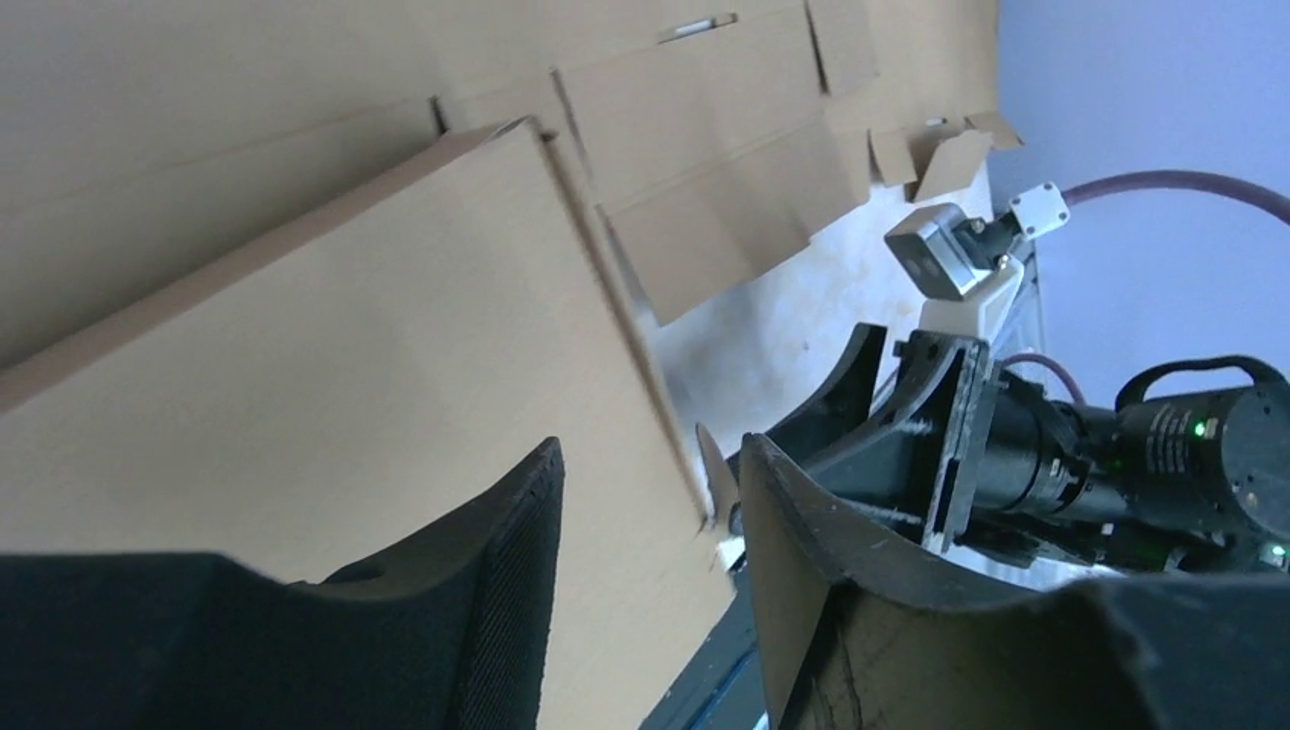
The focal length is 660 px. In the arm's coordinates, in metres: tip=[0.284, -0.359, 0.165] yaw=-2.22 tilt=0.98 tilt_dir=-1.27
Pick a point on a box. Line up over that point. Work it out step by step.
Box: at (301, 402)
Where the gripper would land: (494, 402)
Error right in the picture ≈ -0.055 m
Error up in the picture ≈ 0.007 m
Picture right, in the arm's axes = (cos(yaw), sin(yaw)) = (cos(-2.22), sin(-2.22)) = (-0.605, -0.797)
Picture up, in the arm's axes = (-sin(yaw), cos(yaw)) = (0.797, -0.605)
Move = error right * picture right + error up * picture up = -0.055 * (-0.605, -0.797) + 0.007 * (0.797, -0.605) = (0.039, 0.040) m
Goal = tip + move = (0.284, -0.359) + (0.039, 0.040) = (0.323, -0.319) m
Length of the move = sqrt(0.039^2 + 0.040^2) = 0.056 m
Lined up before moving (within 0.02 m)? 0.056 >= 0.02, so no
